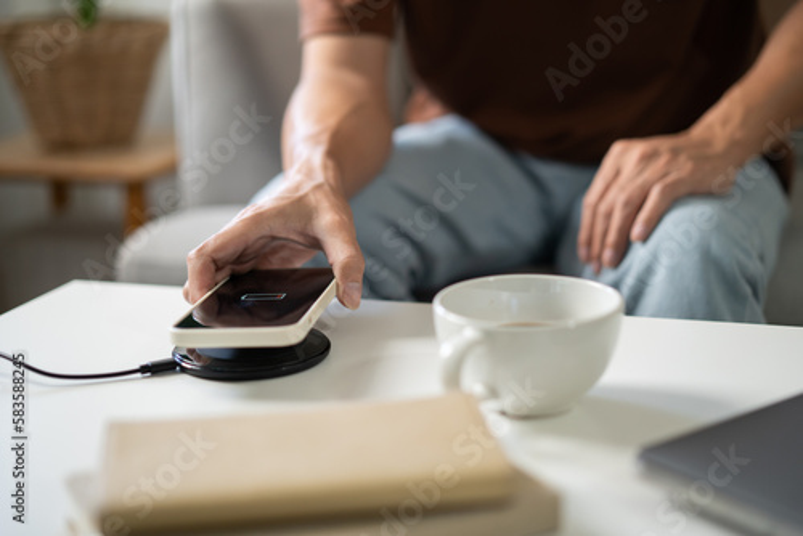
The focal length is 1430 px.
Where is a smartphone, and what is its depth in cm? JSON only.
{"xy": [257, 310], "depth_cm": 84.9}
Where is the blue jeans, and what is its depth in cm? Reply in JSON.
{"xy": [540, 222], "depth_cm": 124.3}
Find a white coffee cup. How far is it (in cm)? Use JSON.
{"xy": [527, 339], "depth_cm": 74.2}
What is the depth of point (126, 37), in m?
1.77
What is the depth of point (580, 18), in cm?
125.2
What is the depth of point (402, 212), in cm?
117.3
